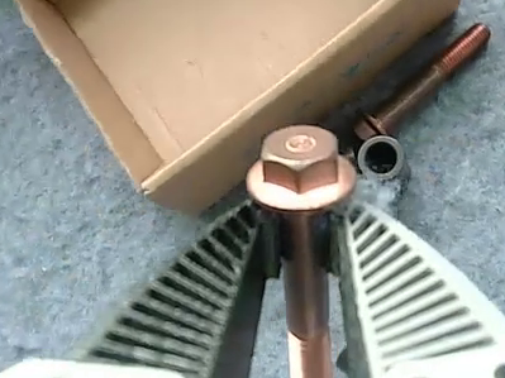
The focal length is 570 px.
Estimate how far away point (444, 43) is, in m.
0.254
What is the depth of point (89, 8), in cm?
29.5
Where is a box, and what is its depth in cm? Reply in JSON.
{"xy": [205, 23], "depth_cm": 27.9}
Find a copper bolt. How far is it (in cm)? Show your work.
Pixel: (382, 121)
Edge pixels: (361, 138), (489, 32)
Span in pixels = sqrt((489 - 361)^2 + (138 - 32)^2) = 166 px
Actual span ≈ 7.3 cm
Distance = focal length * actual span / span in pixels = 570 * 7.3 / 166 = 25.1 cm
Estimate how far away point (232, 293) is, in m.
0.095
